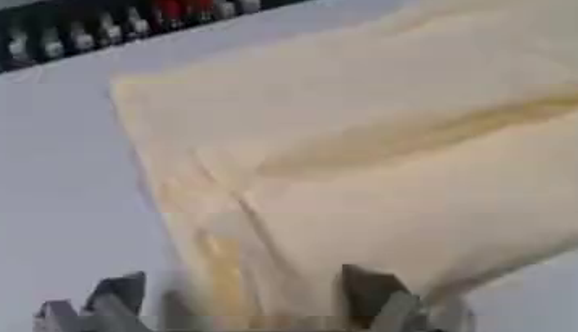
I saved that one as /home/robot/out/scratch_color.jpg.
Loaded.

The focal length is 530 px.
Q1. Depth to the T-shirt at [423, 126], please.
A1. 347 mm

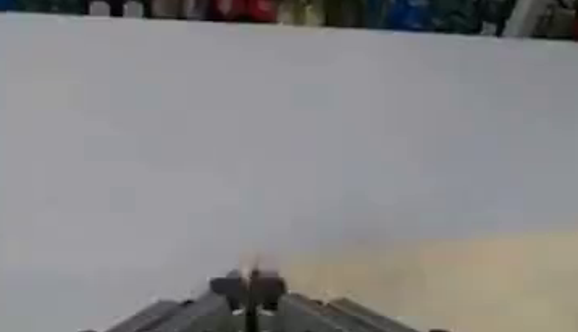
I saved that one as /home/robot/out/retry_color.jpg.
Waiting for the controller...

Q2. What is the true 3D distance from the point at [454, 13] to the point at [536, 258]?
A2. 1223 mm

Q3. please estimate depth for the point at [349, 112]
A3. 376 mm

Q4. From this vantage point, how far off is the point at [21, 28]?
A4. 366 mm

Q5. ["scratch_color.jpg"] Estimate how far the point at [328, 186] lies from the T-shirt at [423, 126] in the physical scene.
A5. 86 mm

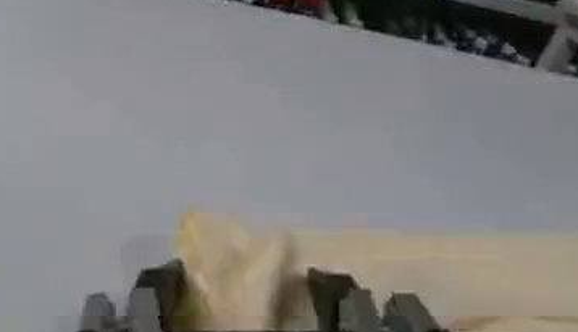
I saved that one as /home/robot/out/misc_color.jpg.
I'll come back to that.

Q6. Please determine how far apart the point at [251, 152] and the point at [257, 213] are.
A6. 51 mm

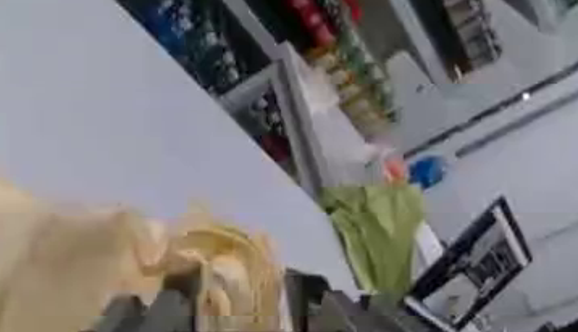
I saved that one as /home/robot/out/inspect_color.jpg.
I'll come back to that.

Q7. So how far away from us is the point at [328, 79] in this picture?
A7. 1281 mm

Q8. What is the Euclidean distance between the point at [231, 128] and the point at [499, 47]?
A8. 1344 mm

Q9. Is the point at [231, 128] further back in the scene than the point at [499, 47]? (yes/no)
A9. No

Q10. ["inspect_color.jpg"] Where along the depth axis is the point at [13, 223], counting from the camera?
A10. 235 mm

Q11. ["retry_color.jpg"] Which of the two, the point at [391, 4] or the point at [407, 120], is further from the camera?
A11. The point at [391, 4]

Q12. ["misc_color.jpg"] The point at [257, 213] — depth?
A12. 266 mm

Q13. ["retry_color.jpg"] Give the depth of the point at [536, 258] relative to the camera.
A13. 296 mm

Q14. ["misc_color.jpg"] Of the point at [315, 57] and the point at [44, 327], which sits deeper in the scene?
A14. The point at [315, 57]

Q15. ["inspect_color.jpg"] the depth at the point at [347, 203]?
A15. 933 mm

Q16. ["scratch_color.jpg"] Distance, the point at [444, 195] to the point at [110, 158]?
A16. 204 mm

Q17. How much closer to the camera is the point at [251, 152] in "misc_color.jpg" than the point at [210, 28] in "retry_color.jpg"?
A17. 123 mm

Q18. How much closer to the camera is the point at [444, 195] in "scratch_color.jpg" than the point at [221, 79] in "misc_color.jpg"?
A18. 77 mm

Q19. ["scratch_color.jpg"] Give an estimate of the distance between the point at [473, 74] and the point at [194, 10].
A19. 1015 mm

